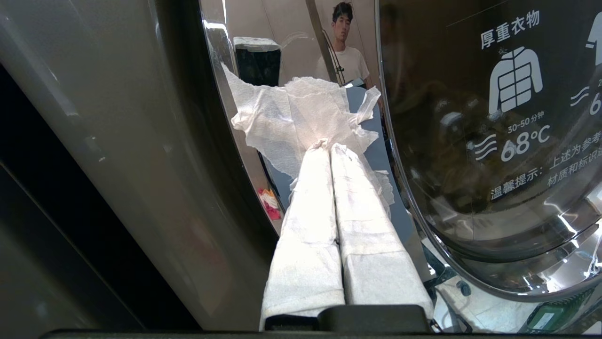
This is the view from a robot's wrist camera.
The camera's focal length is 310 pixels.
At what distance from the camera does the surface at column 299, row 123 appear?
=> Somewhere near 5.4 inches.
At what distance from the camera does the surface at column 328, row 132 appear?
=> Somewhere near 5.4 inches.
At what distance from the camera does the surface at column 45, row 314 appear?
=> Somewhere near 7.4 inches.
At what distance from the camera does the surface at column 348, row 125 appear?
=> Somewhere near 5.4 inches.
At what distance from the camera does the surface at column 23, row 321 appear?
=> Somewhere near 7.0 inches.
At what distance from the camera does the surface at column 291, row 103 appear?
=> Somewhere near 5.3 inches.
